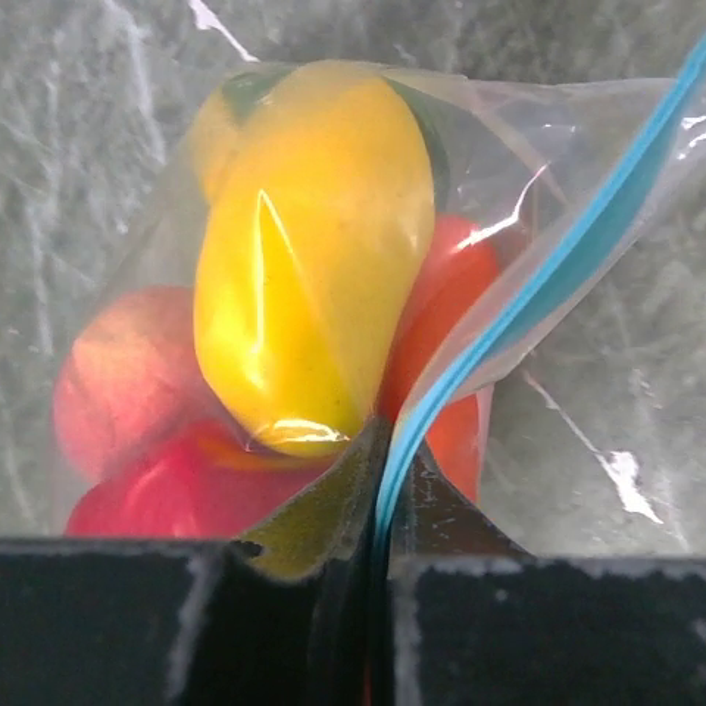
Question: Align with the yellow mango at 319,224: left or right?
Answer: Left

Question: Tell me whether the jaws would still fall short of the yellow mango at 319,224 once pushed 0.9 inches along their axis. Return a boolean.
Answer: True

